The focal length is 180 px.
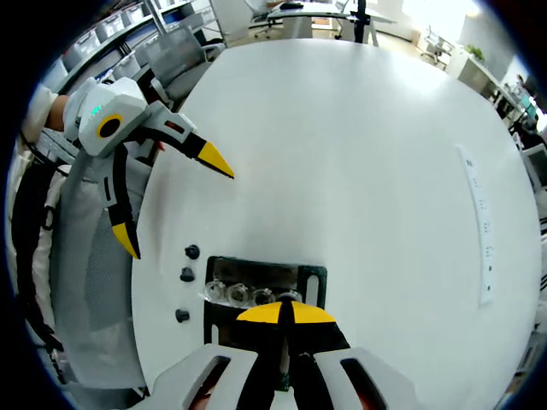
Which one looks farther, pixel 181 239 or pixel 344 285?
pixel 181 239

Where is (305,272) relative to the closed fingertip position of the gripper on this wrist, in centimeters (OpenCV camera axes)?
(2.0, -0.3, 6.3)

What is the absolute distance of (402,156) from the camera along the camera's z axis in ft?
0.72

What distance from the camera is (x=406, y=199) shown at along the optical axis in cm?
20.1

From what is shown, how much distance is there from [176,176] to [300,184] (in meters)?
0.20

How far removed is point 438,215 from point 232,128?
0.34 m

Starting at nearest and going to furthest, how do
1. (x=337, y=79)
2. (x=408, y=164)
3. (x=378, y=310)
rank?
(x=378, y=310), (x=408, y=164), (x=337, y=79)

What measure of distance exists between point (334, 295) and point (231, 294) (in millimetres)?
111

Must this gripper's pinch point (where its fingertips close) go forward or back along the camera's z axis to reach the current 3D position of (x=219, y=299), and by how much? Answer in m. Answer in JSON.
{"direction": "forward", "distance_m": 0.019}

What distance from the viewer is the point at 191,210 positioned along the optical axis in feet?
0.75

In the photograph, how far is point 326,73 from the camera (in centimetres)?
28.8

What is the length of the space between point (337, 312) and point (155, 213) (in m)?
0.29

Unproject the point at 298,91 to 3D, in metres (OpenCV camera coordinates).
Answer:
(0.028, -0.231, 0.273)

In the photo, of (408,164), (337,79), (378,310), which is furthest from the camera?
(337,79)

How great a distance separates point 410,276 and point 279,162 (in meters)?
0.23

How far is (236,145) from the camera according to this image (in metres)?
0.25

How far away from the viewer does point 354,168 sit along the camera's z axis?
220mm

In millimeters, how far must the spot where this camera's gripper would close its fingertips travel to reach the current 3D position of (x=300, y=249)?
80

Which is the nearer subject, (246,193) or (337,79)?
(246,193)

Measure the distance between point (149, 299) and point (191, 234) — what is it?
13.2cm

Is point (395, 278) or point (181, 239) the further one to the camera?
point (181, 239)

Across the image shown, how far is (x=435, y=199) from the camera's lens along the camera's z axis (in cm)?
19.6

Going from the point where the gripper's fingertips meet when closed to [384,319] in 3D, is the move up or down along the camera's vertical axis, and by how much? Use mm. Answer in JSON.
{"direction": "down", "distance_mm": 59}

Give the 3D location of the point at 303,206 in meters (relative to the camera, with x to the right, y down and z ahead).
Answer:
(0.024, -0.014, 0.213)

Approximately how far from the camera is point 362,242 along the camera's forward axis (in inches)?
7.65

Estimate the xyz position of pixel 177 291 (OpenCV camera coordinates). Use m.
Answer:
(-0.143, 0.100, 0.200)

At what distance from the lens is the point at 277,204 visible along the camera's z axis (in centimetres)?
21.7
